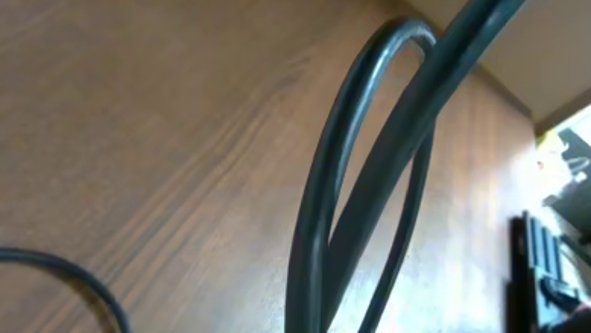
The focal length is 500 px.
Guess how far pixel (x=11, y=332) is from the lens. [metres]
approx. 0.245 m
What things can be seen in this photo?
Black cables or cable-like loops, a brown wood-grain surface, and some blurry dark and light items at the right edge.
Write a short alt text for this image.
Close-up of looping black cable-like strands above a brown wood-grain surface, with a blurred background.
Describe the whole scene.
Thick, glossy black cable-like strands loop through the foreground over a brown wood-grain surface, with another thin black strand at the lower left. Bright light reflects off the surface toward the lower right. Blurry dark and pale items sit along the right edge.
